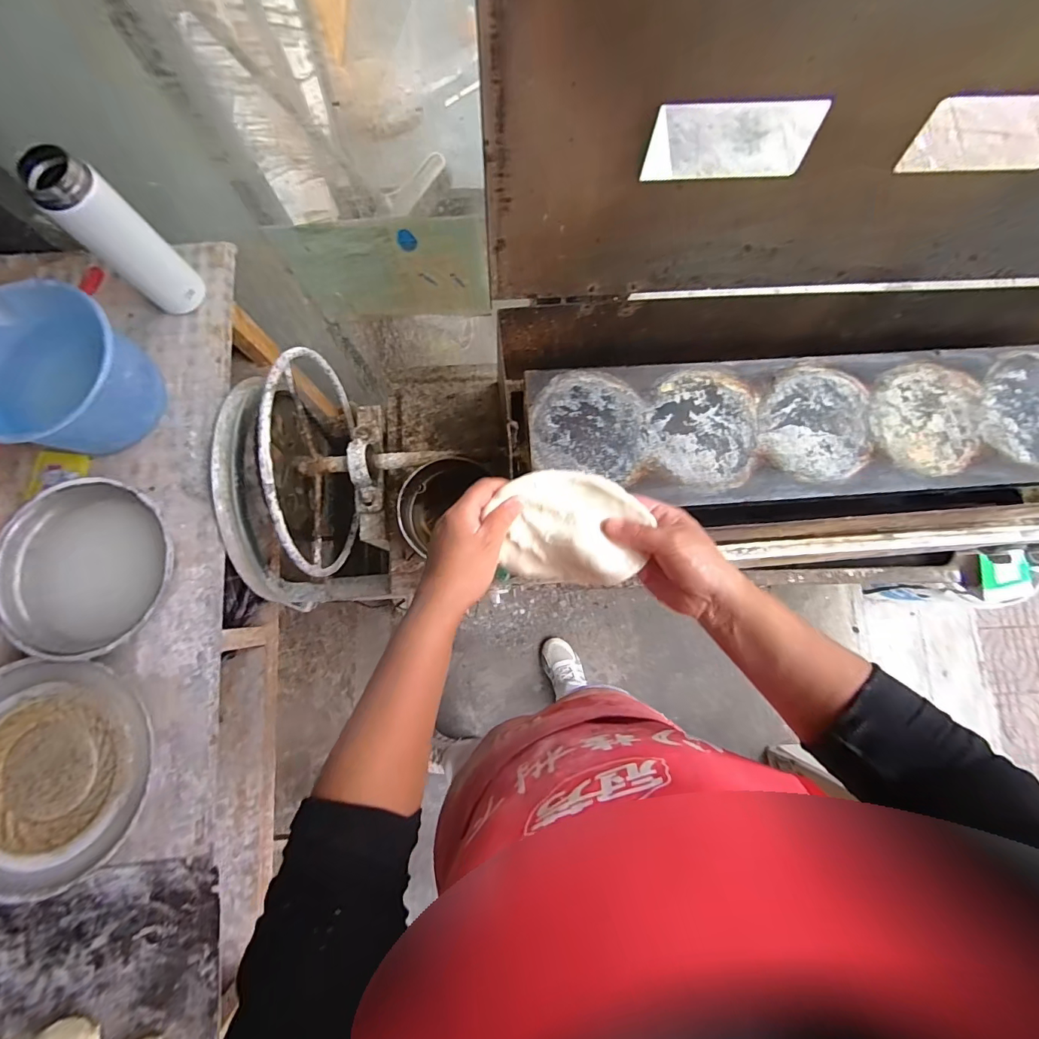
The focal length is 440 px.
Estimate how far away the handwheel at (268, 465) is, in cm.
59.2
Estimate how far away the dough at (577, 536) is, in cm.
40.2
